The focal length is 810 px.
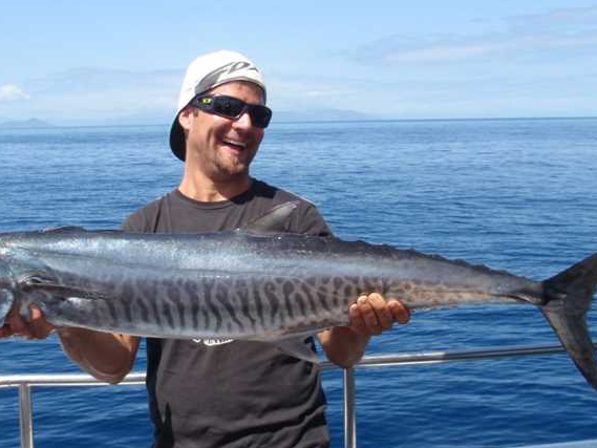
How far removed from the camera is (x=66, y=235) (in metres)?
3.08

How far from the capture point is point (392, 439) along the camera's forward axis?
33.1 ft

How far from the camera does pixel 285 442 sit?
9.60 feet

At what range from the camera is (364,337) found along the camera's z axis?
3.16 m

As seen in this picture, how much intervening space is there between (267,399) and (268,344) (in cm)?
21

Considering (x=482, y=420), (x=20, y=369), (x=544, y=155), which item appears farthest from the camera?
(x=544, y=155)

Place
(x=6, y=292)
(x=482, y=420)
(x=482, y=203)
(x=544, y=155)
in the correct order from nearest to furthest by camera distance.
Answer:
(x=6, y=292) → (x=482, y=420) → (x=482, y=203) → (x=544, y=155)

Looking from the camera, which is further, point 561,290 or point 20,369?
point 20,369

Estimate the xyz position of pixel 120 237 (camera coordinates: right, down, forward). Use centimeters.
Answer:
(-69, 5, 307)

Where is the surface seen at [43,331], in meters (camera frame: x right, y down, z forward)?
(-0.94, 0.39, 2.93)

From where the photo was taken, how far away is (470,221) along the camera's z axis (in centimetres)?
2667

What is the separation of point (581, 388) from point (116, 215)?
771 inches

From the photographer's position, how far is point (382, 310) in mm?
3014

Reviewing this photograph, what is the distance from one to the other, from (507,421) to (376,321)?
8206 mm

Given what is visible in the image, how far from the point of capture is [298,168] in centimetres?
5048

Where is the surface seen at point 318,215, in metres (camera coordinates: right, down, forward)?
(0.08, -0.03, 3.23)

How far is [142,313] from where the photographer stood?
2956 mm

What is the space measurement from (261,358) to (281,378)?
0.11m

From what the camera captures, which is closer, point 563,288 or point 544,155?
point 563,288

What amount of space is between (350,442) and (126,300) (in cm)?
171

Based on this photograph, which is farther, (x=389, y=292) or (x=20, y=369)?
(x=20, y=369)

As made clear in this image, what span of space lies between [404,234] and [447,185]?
15.7 meters

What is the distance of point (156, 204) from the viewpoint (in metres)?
3.29
